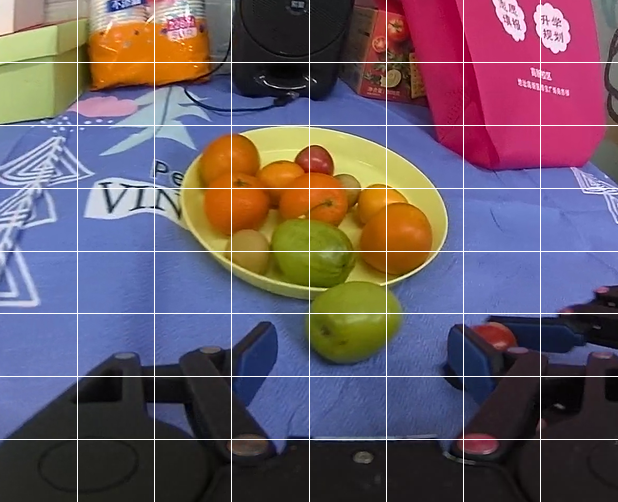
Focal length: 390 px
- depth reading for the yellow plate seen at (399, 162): 12.1 in
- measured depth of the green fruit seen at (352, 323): 6.6 in
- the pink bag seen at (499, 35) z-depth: 13.3 in
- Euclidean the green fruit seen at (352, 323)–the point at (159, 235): 4.9 in
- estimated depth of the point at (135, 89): 15.2 in
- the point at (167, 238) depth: 8.6 in
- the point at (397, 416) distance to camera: 6.2 in
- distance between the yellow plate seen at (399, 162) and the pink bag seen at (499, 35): 8.2 in
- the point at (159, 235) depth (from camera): 8.5 in
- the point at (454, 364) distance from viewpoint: 4.8 in
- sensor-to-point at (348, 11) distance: 14.1 in
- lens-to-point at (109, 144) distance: 11.7 in
